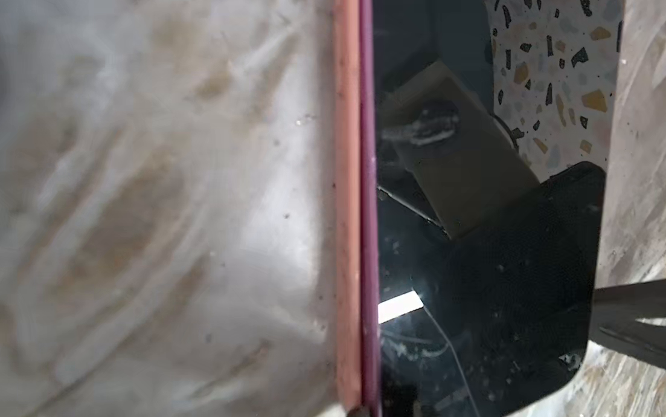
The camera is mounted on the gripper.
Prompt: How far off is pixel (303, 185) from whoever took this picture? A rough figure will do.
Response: 9 cm

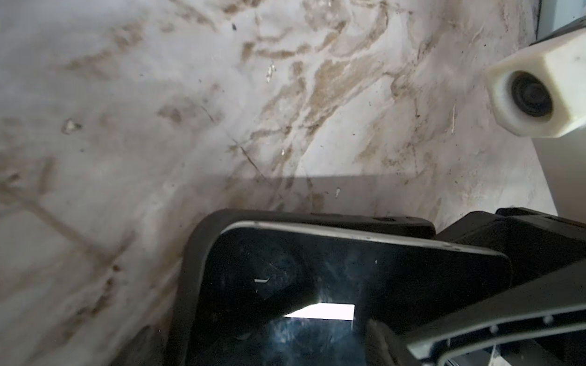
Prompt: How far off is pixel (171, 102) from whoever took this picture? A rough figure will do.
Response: 9 cm

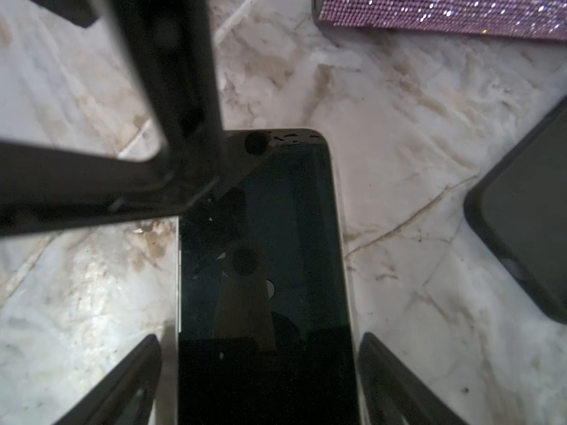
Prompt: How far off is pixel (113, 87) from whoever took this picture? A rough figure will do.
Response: 11 cm

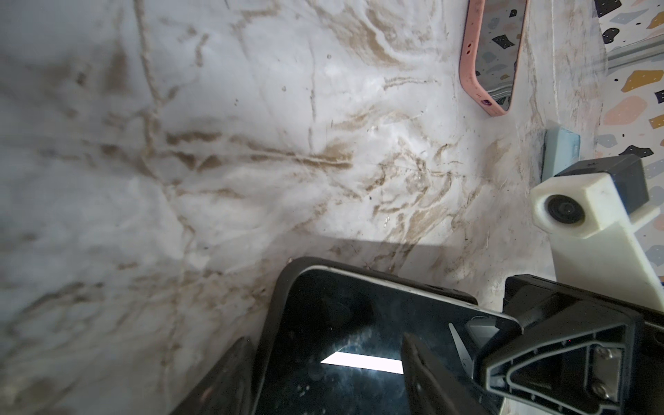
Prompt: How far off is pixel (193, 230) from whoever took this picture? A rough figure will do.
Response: 8 cm

